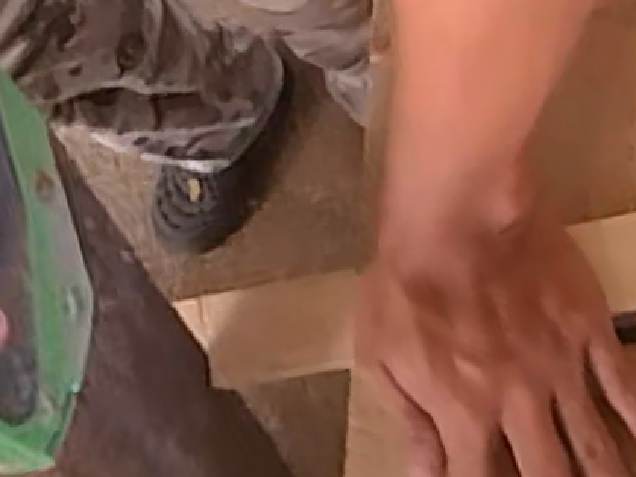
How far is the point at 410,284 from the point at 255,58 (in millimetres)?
808

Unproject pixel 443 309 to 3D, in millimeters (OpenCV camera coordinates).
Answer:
(52, 29, 432)

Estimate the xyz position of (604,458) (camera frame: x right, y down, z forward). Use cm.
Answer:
(12.2, 9.4, 44.5)

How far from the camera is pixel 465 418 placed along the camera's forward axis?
43.7cm

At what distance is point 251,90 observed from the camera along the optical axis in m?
1.20

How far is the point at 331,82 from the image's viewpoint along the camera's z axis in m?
1.23

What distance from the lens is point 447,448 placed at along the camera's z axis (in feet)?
1.46

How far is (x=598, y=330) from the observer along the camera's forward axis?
43.8 centimetres

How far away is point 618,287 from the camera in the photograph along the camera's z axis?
1.481 ft

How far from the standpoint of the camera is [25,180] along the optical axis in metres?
0.38

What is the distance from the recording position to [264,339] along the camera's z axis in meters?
0.49

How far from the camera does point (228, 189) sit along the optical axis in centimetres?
131.1

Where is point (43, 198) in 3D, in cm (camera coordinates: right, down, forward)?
(-8.9, -1.4, 38.2)
